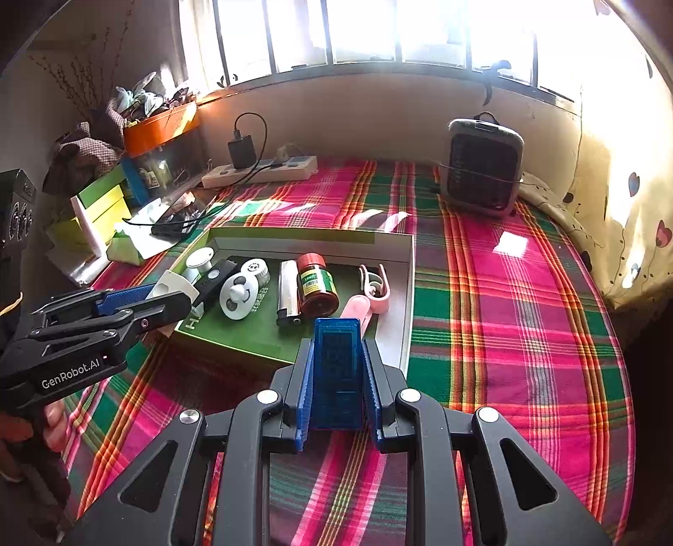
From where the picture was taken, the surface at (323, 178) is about 0.453 meters away.
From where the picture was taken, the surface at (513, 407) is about 0.143 meters away.
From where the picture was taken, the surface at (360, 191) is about 0.398 meters away.
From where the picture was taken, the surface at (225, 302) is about 0.225 meters away.
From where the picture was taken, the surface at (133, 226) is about 0.308 meters away.
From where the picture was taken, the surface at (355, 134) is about 0.486 meters away.
